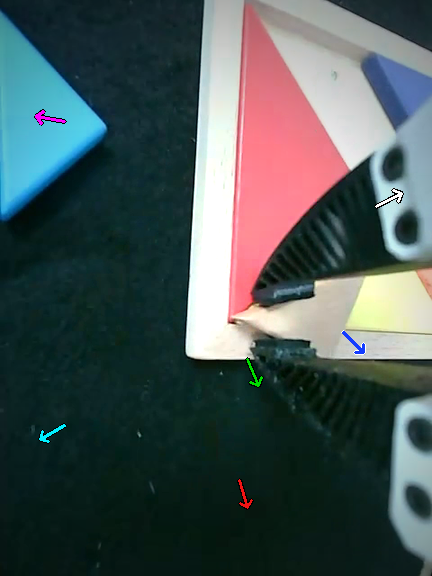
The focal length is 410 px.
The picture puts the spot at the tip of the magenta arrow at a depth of 9.7 centimeters.
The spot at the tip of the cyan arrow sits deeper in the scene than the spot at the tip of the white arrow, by 2.8 centimeters.
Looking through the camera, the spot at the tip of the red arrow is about 12.9 centimeters away.
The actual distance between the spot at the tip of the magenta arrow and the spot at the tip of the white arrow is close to 8.2 centimeters.
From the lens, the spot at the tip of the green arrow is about 13.2 centimeters away.
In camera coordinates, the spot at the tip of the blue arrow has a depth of 14.8 centimeters.
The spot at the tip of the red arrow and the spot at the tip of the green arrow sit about 3.8 centimeters from each other.
